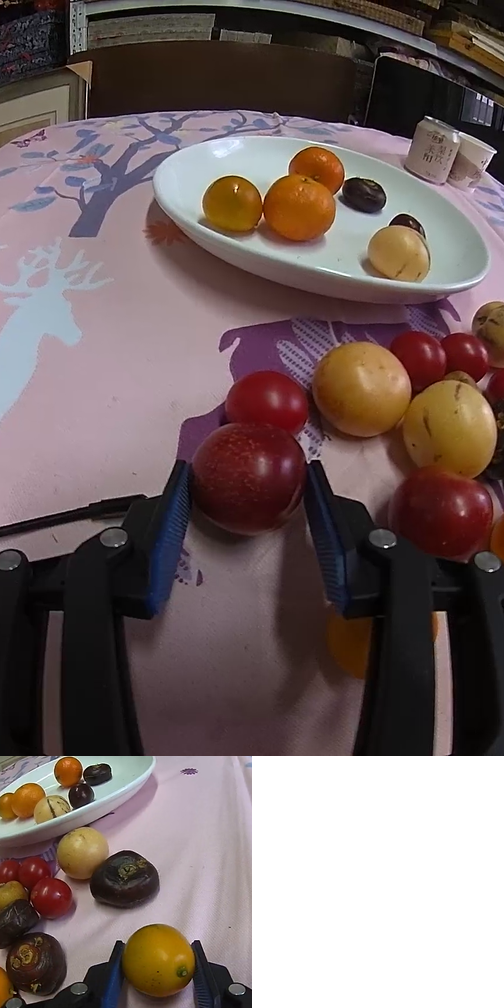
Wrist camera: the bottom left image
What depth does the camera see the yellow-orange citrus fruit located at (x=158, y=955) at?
approximately 9.7 centimetres

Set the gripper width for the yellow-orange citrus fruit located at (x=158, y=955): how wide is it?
approximately 3.5 centimetres

